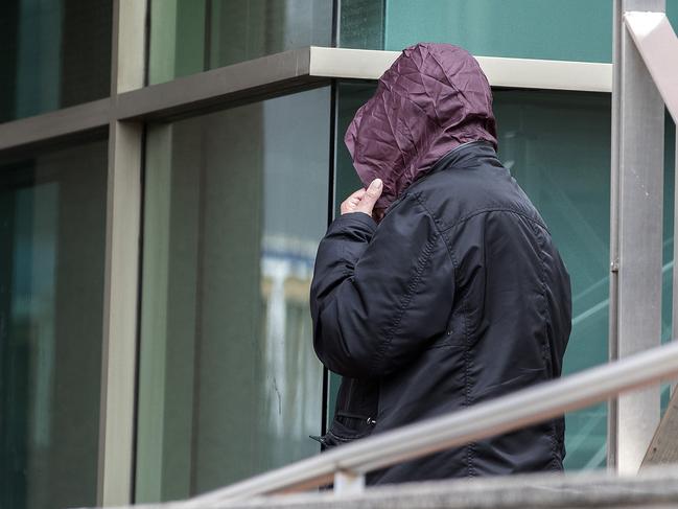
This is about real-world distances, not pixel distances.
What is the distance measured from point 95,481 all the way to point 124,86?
1.68 metres

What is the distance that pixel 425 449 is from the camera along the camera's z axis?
3324 mm

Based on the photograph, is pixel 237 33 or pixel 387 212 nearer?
pixel 387 212

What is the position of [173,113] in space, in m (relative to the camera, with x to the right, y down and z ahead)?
(-0.64, -0.55, 10.95)

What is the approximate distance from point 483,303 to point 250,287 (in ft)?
14.5

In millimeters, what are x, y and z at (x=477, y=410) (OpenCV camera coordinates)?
(158, 177, 3219)

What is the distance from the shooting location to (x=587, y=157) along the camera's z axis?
364 inches

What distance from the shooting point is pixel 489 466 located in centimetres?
596

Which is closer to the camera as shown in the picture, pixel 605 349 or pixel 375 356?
pixel 375 356

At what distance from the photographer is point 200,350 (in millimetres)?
10828

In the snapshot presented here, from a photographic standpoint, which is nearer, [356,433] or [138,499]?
[356,433]

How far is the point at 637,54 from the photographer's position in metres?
7.02

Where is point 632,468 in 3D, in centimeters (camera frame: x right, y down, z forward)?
(70, 51, 675)

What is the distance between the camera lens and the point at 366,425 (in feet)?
20.2

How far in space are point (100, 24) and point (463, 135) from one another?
231 inches

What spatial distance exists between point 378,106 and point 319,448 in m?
3.19

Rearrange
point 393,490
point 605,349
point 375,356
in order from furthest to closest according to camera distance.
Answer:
point 605,349, point 375,356, point 393,490

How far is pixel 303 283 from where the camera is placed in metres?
10.00

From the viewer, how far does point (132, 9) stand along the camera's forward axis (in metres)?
11.6

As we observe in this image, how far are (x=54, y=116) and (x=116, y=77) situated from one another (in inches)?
34.8

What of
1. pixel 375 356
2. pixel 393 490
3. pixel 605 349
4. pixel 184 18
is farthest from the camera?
pixel 184 18

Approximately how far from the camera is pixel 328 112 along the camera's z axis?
9469mm

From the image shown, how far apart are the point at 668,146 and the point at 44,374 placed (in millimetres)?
4349
